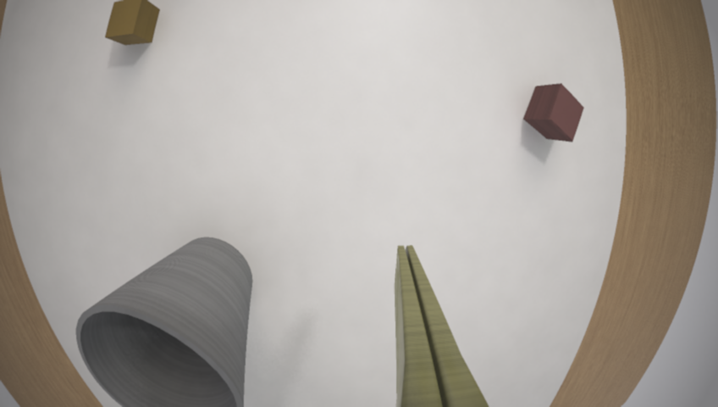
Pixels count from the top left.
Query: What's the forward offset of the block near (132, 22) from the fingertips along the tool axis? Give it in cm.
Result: roughly 7.6 cm
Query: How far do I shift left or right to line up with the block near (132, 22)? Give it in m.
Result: left: 0.159 m
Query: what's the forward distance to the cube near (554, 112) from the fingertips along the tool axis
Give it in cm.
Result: roughly 10.1 cm
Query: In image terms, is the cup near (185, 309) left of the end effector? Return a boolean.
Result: true
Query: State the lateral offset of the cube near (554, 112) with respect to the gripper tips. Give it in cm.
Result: right: 12.6 cm
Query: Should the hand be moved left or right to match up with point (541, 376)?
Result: right
